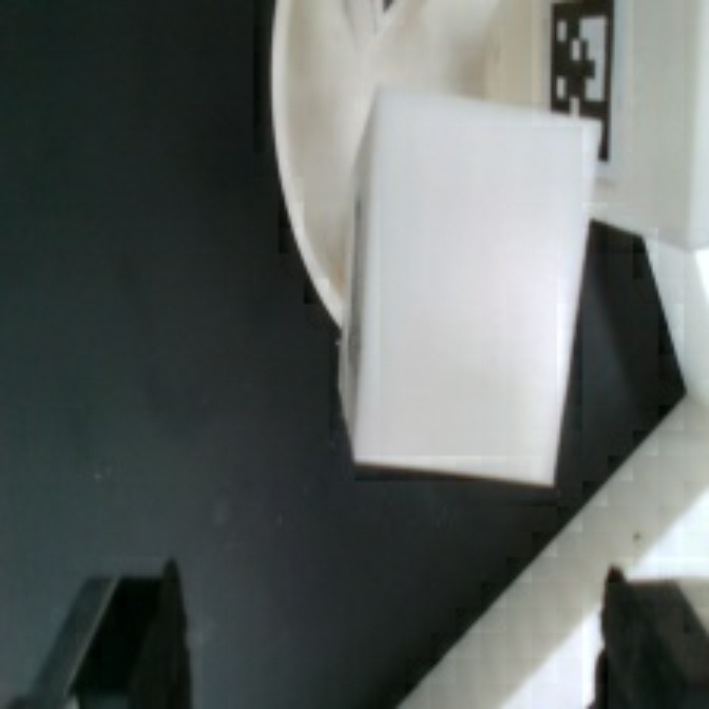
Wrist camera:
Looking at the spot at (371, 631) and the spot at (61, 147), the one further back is the spot at (371, 631).
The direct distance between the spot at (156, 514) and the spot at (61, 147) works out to 81 mm.
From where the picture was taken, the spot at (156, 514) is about 194 mm away.
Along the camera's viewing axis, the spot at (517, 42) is 138 mm out.
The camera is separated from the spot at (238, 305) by 182 mm.
